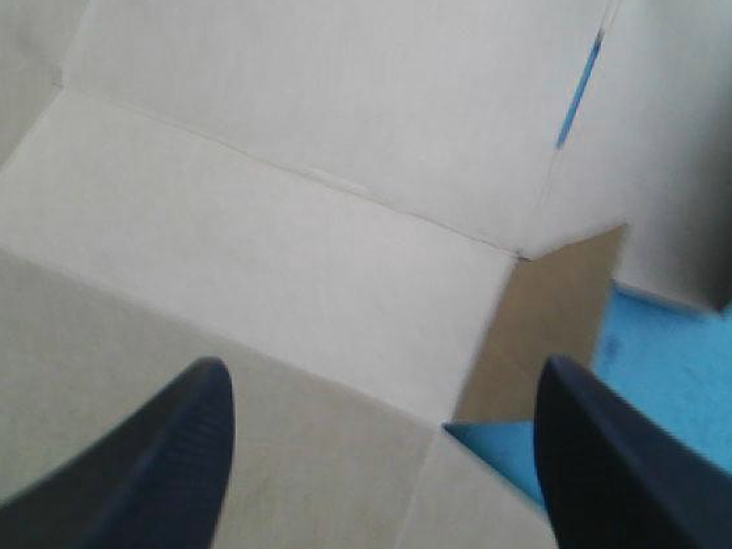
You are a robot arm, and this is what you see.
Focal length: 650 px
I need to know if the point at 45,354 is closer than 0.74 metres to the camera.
Yes
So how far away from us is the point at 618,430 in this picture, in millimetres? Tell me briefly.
Looking through the camera, the point at 618,430 is about 93 millimetres away.
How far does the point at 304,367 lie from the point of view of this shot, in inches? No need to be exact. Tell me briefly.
The point at 304,367 is at a depth of 14 inches.
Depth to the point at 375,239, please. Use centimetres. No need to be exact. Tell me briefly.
Looking through the camera, the point at 375,239 is about 35 centimetres away.
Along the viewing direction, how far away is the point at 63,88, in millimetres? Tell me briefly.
From where the picture was taken, the point at 63,88 is about 376 millimetres away.
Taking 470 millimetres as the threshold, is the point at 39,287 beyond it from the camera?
No
